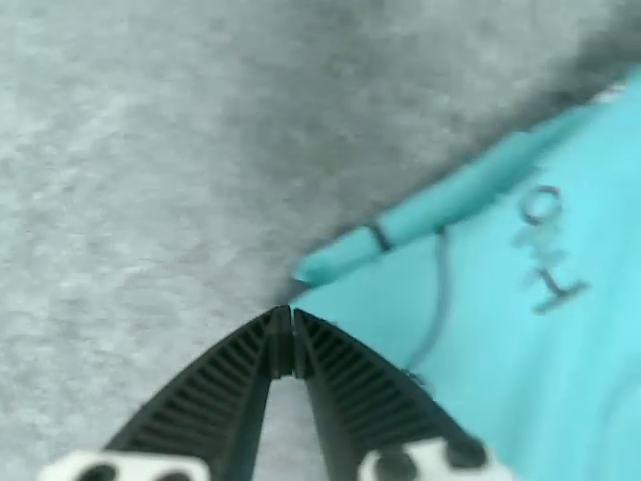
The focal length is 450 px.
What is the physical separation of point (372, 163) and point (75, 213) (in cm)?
11.7

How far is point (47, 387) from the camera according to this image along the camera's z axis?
188mm

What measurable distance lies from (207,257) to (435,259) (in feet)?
0.285

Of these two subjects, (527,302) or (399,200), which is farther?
(399,200)

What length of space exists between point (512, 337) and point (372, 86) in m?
0.101

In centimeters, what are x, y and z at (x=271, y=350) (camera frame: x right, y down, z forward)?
(-1.2, 2.8, 11.7)

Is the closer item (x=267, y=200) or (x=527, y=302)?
(x=527, y=302)

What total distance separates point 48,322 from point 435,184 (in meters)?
0.164

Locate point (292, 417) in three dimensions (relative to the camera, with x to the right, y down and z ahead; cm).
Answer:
(-1.1, 7.1, 18.5)

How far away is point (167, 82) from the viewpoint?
17.1 centimetres

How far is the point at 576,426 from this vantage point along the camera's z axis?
0.157 meters

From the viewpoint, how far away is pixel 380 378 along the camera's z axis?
3.88 inches

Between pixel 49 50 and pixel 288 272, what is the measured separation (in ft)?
0.405

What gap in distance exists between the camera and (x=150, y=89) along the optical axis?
0.171 m

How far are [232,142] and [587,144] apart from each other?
0.123m

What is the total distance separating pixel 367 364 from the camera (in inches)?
4.10

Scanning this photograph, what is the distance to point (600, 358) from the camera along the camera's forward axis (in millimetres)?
150

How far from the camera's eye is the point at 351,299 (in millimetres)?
155

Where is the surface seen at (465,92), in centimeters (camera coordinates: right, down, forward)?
(5.4, -5.5, 16.7)

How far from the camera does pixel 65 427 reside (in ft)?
0.624
